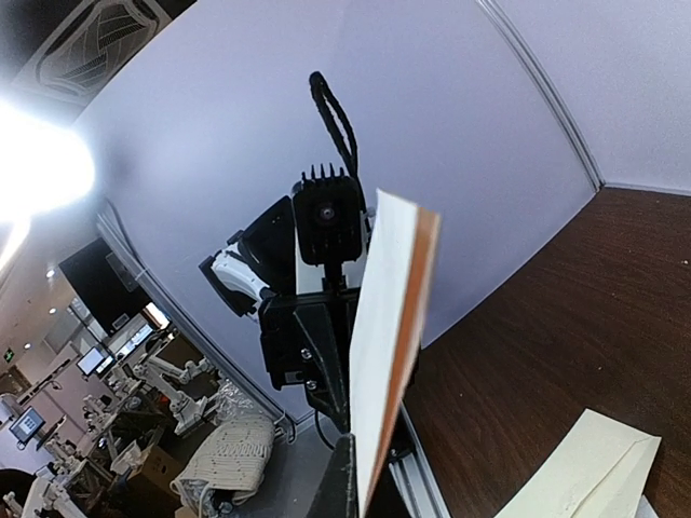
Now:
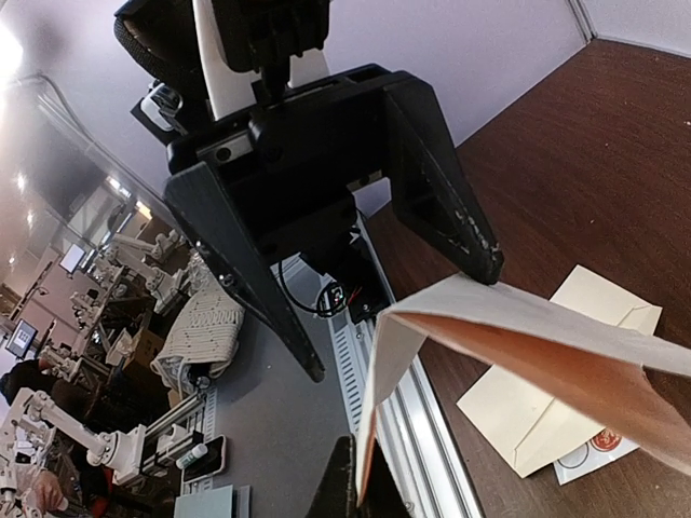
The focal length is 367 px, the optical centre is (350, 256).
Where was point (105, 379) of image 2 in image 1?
[107, 485]
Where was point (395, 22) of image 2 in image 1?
[426, 188]
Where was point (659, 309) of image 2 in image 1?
[658, 439]
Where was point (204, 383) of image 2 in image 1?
[226, 508]
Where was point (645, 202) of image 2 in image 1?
[646, 344]
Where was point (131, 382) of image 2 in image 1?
[133, 493]
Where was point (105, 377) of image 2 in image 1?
[107, 482]
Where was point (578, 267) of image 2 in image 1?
[586, 410]
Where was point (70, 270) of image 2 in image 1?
[87, 372]
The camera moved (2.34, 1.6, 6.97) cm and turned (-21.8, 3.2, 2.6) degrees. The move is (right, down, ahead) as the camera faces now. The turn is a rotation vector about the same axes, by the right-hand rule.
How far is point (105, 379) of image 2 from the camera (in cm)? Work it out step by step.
Match in image 1: (107, 485)
Lens distortion: too large to triangulate
Depth ≈ 263.0 cm
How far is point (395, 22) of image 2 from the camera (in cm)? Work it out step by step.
Match in image 1: (426, 188)
Lens distortion: too large to triangulate
Depth ≈ 60.0 cm
